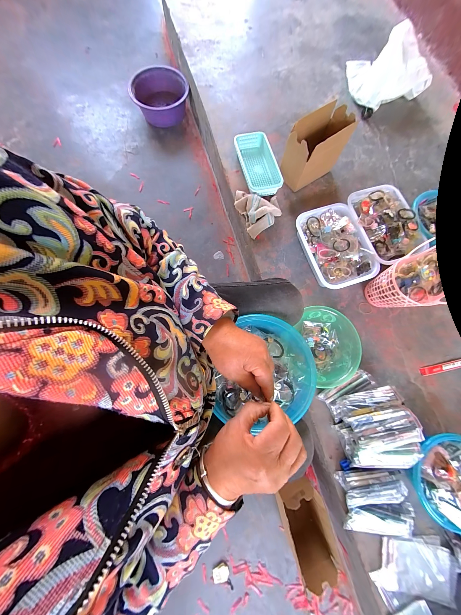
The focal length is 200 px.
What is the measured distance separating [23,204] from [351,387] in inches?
29.99

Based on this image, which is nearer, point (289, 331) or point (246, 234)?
point (289, 331)

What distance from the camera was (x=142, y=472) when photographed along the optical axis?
134 millimetres

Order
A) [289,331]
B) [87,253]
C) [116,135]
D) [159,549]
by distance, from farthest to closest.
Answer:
[116,135] > [289,331] > [159,549] > [87,253]

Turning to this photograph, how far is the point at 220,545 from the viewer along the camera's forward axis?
697 mm

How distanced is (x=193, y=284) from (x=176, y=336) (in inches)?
3.14

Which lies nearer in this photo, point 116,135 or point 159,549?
point 159,549

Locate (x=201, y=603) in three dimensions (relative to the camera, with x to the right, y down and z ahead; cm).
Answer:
(-9.9, 99.8, 66.5)

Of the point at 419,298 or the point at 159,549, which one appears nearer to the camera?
the point at 159,549

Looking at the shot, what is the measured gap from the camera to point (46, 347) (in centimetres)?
11.0

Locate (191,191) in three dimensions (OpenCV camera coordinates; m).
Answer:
(-0.194, -0.581, 0.985)

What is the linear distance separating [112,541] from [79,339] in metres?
0.113

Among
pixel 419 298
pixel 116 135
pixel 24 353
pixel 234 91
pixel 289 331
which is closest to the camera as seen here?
pixel 24 353

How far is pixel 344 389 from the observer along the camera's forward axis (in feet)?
1.994

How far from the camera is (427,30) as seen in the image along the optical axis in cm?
92.0

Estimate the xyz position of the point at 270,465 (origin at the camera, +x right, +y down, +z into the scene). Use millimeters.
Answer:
(39, 153, 191)

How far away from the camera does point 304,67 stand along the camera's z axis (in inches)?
37.22

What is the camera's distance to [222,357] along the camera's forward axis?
23.9cm

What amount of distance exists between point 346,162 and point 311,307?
0.660 metres

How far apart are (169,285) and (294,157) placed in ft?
2.229

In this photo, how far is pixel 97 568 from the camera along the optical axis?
0.331 ft

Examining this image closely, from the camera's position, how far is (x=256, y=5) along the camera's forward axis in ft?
3.408

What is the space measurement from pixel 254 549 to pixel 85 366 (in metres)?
1.035
